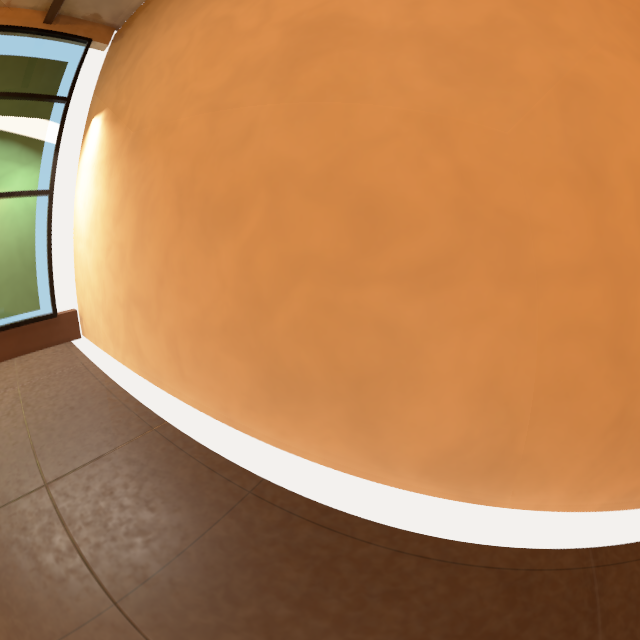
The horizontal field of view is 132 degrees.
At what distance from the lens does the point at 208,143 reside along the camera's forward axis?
1.048 m

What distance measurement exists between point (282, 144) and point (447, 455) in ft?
4.234

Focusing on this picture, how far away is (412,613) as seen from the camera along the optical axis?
43.1cm

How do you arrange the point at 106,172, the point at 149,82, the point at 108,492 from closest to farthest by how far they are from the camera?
the point at 108,492 → the point at 149,82 → the point at 106,172

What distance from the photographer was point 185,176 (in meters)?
1.153

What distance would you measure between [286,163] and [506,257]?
31.50 inches

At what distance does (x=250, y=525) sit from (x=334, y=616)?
1.449 ft

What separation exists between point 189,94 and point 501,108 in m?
1.499

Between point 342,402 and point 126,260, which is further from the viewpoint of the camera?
point 126,260

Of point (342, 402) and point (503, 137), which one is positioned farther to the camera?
point (342, 402)

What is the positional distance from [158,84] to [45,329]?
2757mm

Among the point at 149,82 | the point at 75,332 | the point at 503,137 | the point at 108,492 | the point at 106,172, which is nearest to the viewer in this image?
the point at 503,137

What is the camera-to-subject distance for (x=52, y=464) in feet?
2.482

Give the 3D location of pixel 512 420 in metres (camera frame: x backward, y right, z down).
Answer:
(-0.715, 0.631, 0.329)

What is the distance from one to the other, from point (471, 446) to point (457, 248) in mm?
664

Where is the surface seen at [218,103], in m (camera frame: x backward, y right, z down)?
(-0.978, -0.484, -1.033)

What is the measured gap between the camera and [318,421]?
1.069 m

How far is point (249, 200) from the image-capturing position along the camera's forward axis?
1003mm

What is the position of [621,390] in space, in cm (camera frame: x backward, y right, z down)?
(-50.0, 99.6, 23.3)

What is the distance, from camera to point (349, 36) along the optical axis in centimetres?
65.4

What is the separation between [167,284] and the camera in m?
1.365

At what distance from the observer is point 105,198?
5.474 feet

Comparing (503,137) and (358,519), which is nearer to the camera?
(503,137)
